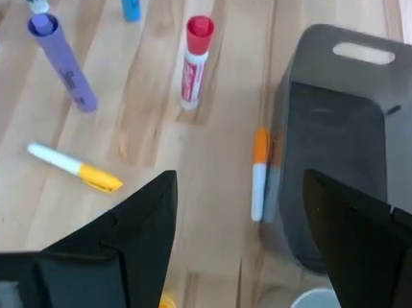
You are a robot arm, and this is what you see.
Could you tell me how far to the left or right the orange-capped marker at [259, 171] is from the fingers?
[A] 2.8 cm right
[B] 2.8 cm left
A
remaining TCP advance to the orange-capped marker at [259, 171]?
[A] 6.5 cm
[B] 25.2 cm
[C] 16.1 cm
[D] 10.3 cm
C
